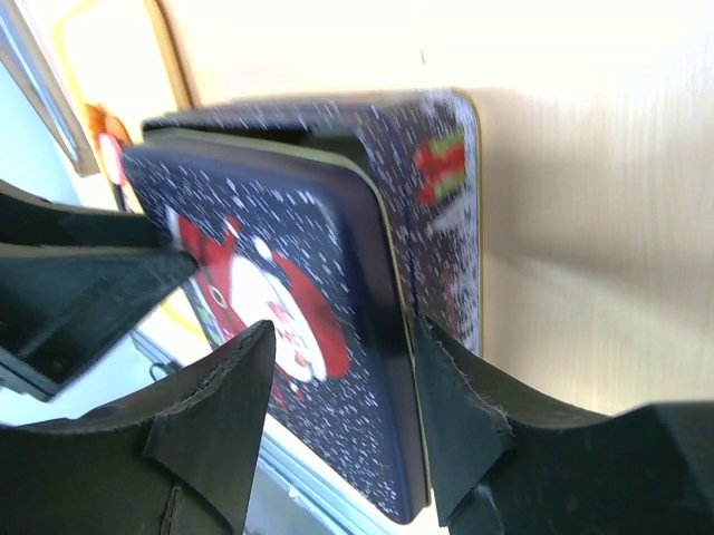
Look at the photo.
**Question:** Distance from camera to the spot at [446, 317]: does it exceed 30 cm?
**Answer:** no

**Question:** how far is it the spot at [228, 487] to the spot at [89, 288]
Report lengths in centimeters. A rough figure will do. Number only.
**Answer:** 14

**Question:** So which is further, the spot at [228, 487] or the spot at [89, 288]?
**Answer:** spot at [89, 288]

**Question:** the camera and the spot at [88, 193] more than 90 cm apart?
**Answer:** no

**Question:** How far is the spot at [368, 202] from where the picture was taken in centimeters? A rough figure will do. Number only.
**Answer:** 12

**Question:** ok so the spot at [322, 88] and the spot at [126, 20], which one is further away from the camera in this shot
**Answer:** spot at [126, 20]

